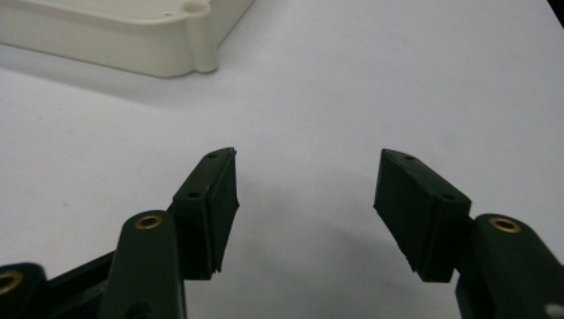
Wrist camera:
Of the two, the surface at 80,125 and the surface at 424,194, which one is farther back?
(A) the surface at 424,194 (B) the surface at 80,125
B
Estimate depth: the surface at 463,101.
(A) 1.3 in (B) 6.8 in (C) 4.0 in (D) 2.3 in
B
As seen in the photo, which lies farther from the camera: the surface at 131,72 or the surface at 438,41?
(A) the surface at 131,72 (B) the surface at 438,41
B
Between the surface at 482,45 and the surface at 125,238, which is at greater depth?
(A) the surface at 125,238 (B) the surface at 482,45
B
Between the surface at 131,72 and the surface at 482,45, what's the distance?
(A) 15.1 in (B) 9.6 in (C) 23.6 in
B
